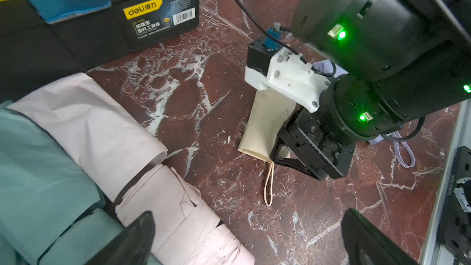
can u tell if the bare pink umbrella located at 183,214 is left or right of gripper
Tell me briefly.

Confirmed: left.

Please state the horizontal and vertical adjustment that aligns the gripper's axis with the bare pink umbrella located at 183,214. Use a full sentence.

It's 71 millimeters to the left and 100 millimeters down in the gripper's frame.

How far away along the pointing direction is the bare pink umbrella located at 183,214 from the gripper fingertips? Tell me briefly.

74 millimeters.

